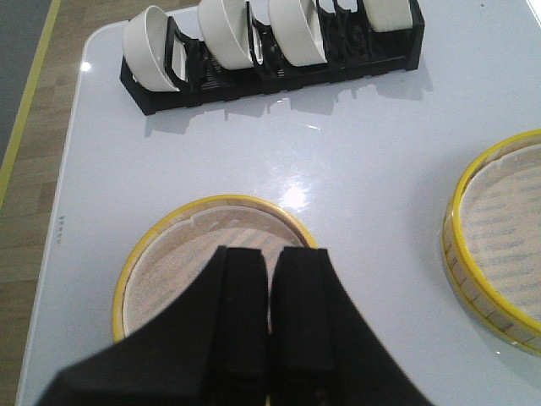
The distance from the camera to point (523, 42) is 57.0 centimeters.
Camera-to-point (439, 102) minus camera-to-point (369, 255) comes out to 8.0 centimeters.
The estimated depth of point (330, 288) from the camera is 9.5 centimeters.
